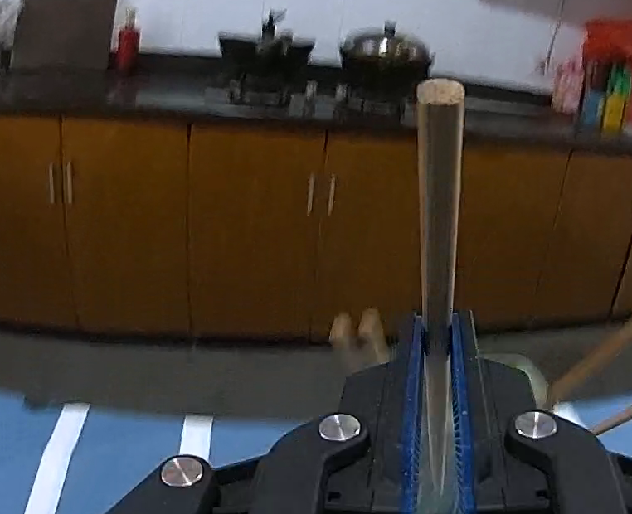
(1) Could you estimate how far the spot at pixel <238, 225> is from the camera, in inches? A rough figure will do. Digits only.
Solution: 57
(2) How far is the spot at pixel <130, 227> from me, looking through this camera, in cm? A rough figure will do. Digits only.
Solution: 141
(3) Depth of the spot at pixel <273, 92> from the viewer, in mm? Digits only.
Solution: 1499
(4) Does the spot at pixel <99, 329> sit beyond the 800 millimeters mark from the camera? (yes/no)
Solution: Yes
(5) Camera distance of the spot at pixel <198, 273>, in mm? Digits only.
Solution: 1499
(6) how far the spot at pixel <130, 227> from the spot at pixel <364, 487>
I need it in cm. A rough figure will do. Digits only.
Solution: 145
